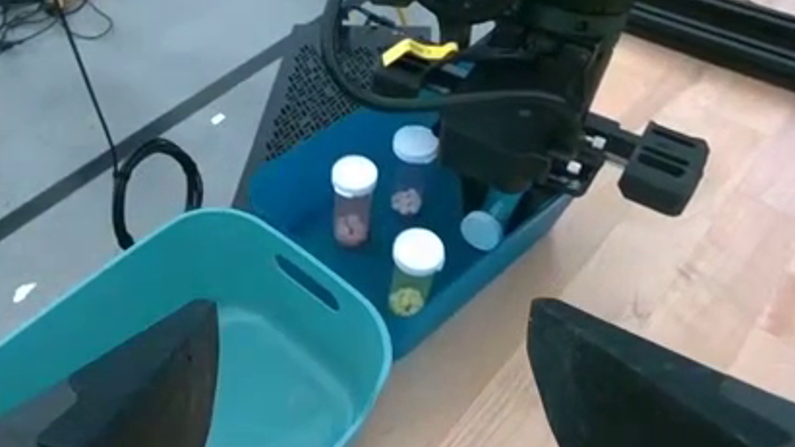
[request] Compute the left/right, up/down and forward/back components of the move to the teal bin near <304, 337>, in the hand frame. No need to be exact. Reply in plain English.
[reply] 2 centimeters left, 13 centimeters down and 22 centimeters forward in the gripper frame.
[request] Guess how far the rectangular dark blue plastic bin near <291, 182> is from the lens. No need to be exact. Tell me briefly.
[reply] Roughly 37 centimeters.
[request] how much further forward from the fingertips to the bottle near <356, 175>
No need to be exact. Tell me briefly.
[reply] Around 26 centimeters forward.
[request] Relative to my gripper, is the rectangular dark blue plastic bin near <291, 182> on the left or the right? Answer in a sentence.
[reply] I'm going with left.
